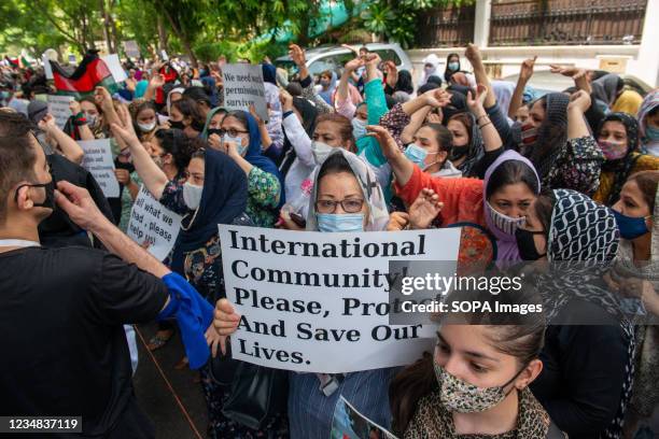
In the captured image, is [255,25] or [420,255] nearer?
[420,255]

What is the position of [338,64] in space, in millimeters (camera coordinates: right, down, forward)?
(237, -4031, 11219)

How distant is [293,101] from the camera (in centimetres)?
457

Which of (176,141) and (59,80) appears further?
(59,80)

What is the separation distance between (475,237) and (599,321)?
2.68ft

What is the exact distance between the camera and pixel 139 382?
3164 millimetres

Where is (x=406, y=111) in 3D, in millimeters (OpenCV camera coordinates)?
(580, -816, 3264)

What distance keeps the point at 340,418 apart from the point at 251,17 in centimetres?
1824

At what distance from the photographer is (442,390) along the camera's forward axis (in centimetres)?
125

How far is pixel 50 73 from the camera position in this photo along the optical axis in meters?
5.53

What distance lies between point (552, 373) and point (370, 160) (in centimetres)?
181

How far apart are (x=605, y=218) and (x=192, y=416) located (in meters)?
2.63

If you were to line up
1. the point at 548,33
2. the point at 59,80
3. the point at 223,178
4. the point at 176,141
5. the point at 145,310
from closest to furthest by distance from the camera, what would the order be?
the point at 145,310 → the point at 223,178 → the point at 176,141 → the point at 59,80 → the point at 548,33

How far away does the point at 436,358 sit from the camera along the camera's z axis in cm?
132

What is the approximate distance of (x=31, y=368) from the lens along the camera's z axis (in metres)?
1.35

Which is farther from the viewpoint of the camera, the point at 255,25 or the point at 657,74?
the point at 255,25

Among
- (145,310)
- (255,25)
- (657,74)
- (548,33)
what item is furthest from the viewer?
(255,25)

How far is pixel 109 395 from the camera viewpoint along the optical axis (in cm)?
157

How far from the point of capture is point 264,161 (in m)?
3.24

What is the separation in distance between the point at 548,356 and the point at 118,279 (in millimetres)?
1483

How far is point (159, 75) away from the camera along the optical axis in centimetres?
572

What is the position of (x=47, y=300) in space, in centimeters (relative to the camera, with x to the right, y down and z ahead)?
(-85, 25, 131)

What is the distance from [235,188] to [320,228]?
0.74 m
